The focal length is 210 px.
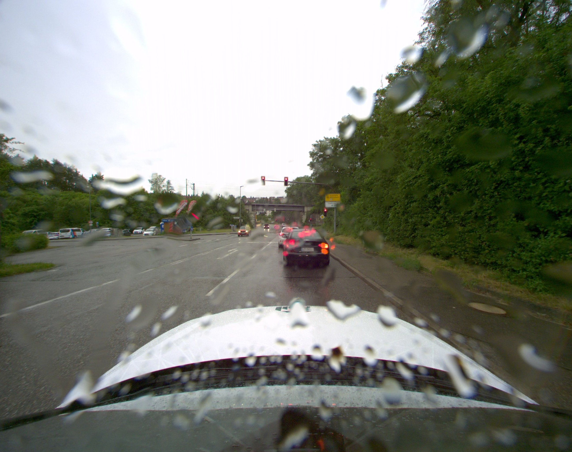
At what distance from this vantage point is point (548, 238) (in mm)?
4188

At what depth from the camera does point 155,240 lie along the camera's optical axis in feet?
85.3

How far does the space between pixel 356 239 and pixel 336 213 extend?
15.4m

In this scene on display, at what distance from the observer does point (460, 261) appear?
656cm

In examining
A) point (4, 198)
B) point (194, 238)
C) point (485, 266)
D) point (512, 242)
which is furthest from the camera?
point (194, 238)

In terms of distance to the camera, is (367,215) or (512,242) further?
(367,215)

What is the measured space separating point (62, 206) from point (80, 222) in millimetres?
11885

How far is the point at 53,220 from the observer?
177ft

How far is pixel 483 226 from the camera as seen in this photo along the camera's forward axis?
5816 mm

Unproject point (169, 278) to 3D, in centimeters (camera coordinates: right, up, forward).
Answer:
(-350, -154, 620)

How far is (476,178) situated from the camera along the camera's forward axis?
236 inches

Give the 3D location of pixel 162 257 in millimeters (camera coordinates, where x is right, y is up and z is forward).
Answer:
(-6525, -1634, 10960)

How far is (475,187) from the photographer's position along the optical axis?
19.1 ft

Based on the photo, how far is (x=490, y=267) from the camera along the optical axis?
5666mm

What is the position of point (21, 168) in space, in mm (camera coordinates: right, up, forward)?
(-9171, 1885, 7308)

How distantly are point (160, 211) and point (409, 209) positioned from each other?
65.9m

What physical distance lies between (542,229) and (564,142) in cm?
182

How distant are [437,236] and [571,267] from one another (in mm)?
3596

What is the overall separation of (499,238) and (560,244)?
1.35m

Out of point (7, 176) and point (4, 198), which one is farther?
point (4, 198)

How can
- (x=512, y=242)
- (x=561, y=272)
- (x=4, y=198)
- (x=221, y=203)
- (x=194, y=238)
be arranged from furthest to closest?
(x=221, y=203) → (x=194, y=238) → (x=4, y=198) → (x=512, y=242) → (x=561, y=272)

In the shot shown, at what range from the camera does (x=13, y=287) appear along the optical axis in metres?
5.63

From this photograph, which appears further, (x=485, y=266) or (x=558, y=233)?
(x=485, y=266)
